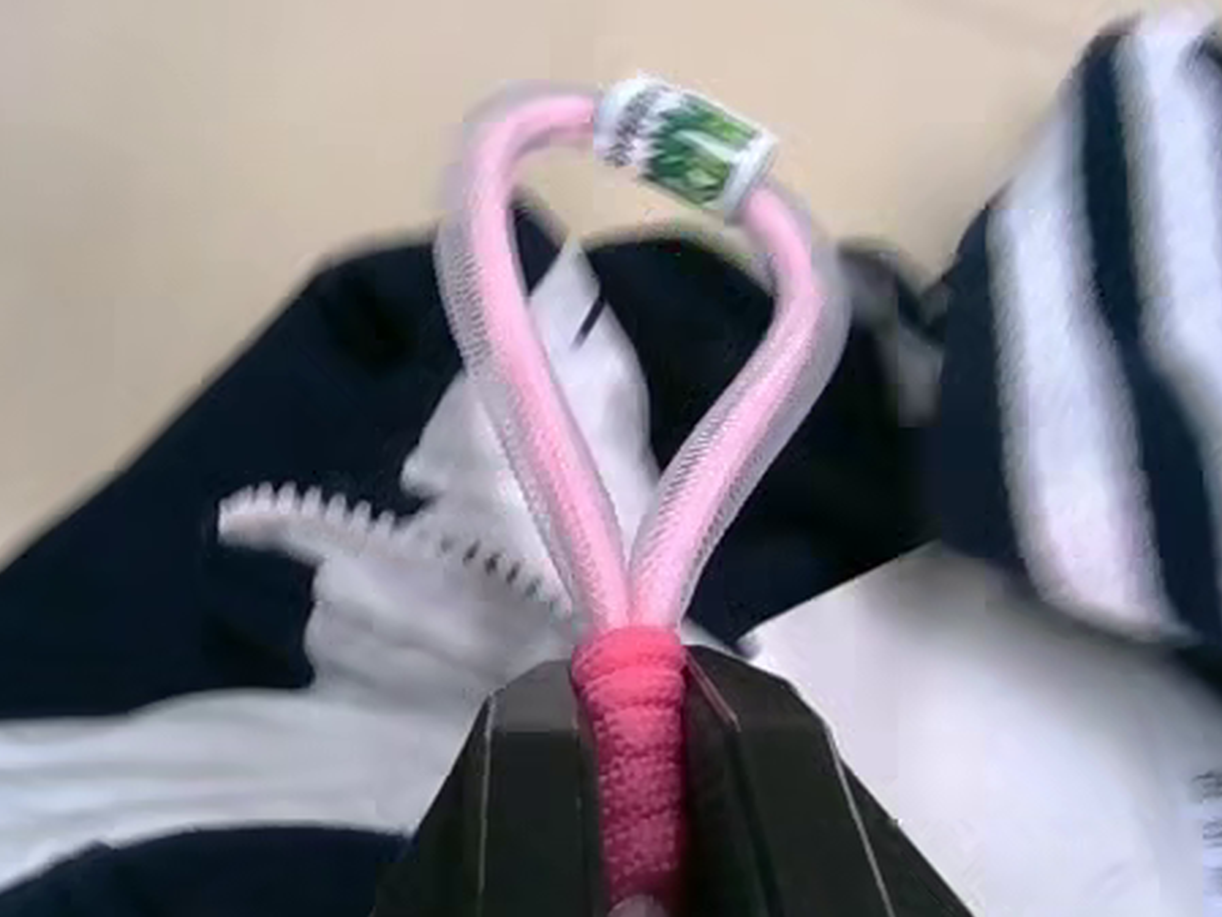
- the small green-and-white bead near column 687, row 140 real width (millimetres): 10
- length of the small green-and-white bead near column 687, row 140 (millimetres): 19
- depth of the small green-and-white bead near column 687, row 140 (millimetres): 109
